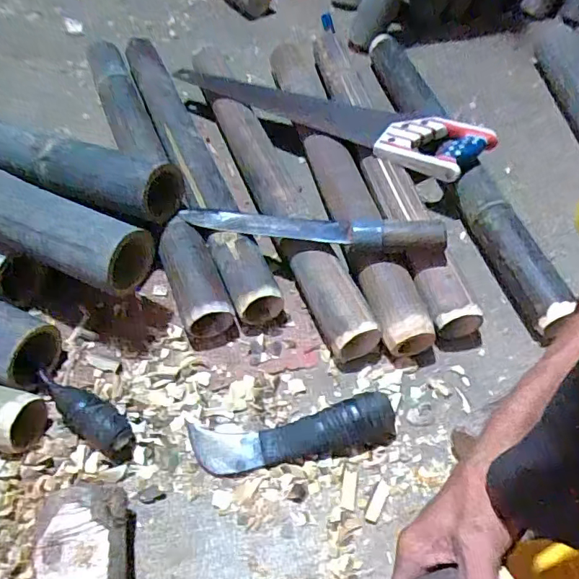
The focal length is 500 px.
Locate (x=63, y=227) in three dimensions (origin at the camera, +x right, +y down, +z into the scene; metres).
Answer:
(-0.226, -0.062, 0.499)

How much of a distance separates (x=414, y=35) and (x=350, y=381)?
833 millimetres

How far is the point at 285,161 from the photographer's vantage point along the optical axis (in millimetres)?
739

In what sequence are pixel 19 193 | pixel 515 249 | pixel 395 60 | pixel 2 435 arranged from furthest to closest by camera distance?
pixel 395 60
pixel 515 249
pixel 19 193
pixel 2 435

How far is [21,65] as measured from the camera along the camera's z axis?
0.960 m

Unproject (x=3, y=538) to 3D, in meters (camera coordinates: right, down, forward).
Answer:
(-0.245, 0.213, 0.426)

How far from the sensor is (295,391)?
55.1 cm

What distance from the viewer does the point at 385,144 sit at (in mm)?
693

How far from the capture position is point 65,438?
49.3cm

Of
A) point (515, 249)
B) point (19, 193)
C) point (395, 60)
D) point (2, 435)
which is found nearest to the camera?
point (2, 435)

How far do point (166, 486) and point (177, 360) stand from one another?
137 mm

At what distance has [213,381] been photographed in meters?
0.552

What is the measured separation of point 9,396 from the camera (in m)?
0.470

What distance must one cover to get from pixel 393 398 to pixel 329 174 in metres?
0.341

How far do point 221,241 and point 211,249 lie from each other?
0.016m

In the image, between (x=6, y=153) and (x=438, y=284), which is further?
(x=6, y=153)

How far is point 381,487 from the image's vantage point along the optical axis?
49.1 centimetres

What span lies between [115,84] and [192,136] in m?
0.182

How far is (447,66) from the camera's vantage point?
91.6 cm

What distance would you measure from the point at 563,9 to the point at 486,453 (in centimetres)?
99.2

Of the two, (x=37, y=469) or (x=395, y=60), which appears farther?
(x=395, y=60)

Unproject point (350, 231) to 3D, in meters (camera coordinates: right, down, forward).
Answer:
(0.071, -0.068, 0.584)

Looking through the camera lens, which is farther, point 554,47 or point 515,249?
point 554,47
